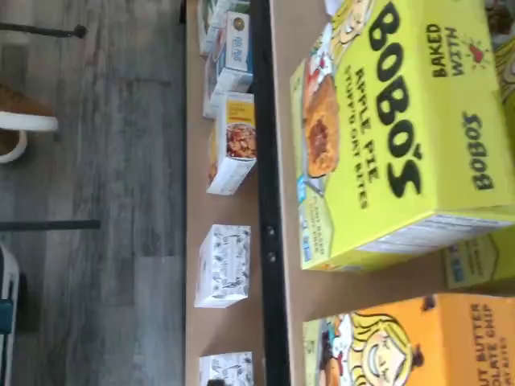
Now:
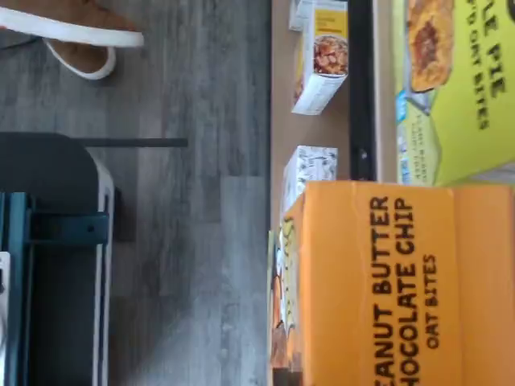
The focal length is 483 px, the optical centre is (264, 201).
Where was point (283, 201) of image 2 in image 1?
[199, 280]
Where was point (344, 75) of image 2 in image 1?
[254, 159]
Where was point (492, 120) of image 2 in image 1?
[370, 201]
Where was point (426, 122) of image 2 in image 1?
[320, 203]
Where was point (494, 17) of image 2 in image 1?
[368, 119]
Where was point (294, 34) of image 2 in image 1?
[207, 120]
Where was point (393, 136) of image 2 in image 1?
[295, 215]
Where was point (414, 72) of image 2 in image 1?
[309, 161]
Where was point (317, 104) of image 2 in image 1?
[231, 185]
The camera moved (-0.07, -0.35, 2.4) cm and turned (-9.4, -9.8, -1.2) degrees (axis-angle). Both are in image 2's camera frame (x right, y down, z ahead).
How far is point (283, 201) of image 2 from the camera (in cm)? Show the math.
Match in image 1: (199, 280)
Lens distortion: small
Without the rotation = (199, 280) rotated by (9.4, 9.8, 1.2) degrees = (282, 199)
Shift in y = 199 - 201 = -2 px, too small to triangulate
Estimated depth ≈ 91.5 cm
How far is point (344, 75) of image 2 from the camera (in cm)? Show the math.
Match in image 1: (254, 159)
Lens distortion: small
Without the rotation = (254, 159) rotated by (9.4, 9.8, 1.2) degrees = (340, 77)
Shift in x = 340 - 344 = -4 px, too small to triangulate
Estimated depth ≈ 79.4 cm
